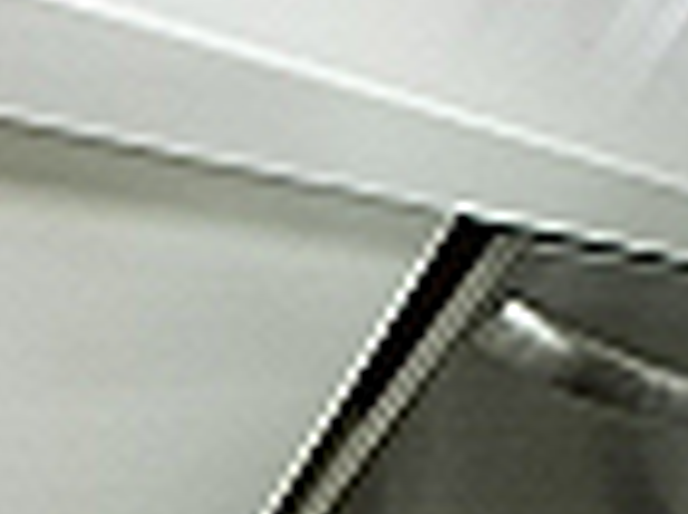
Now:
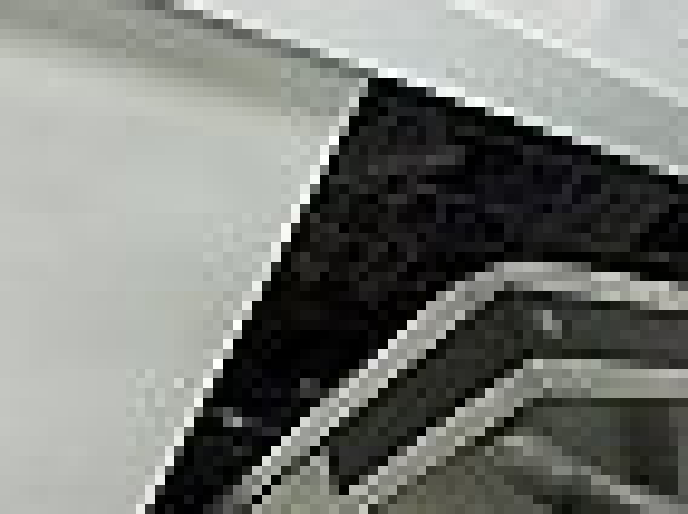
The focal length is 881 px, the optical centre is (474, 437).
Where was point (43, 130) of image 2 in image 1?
[142, 283]
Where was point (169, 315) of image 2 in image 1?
[251, 430]
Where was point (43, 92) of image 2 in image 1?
[145, 250]
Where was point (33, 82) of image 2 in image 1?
[136, 243]
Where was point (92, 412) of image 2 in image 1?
out of view
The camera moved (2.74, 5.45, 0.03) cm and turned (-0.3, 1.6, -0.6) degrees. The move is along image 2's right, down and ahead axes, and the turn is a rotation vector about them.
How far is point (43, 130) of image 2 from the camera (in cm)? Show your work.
In image 1: (142, 283)
Lens distortion: small
Corrected for the turn = (142, 283) rotated by (0.3, -1.6, 0.6) degrees = (115, 273)
Shift in y = 273 - 130 = 143 px
Pixels from centre = 273 - 437 = -164 px
Depth = (focal length * move down - pixels from centre * move ahead) / shift = (881 * 5.45 - (-164) * 0.03) / 143 = (4801.45 - (-4.92)) / 143 = 4806.37 / 143 = 33.6 cm
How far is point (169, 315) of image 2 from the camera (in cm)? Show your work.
In image 1: (251, 430)
Lens distortion: small
Corrected for the turn = (251, 430) rotated by (0.3, -1.6, 0.6) degrees = (225, 423)
Shift in y = 423 - 315 = 108 px
Pixels from centre = 423 - 437 = -14 px
Depth = (focal length * move down - pixels from centre * move ahead) / shift = (881 * 5.45 - (-14) * 0.03) / 108 = (4801.45 - (-0.42)) / 108 = 4801.87 / 108 = 44.5 cm
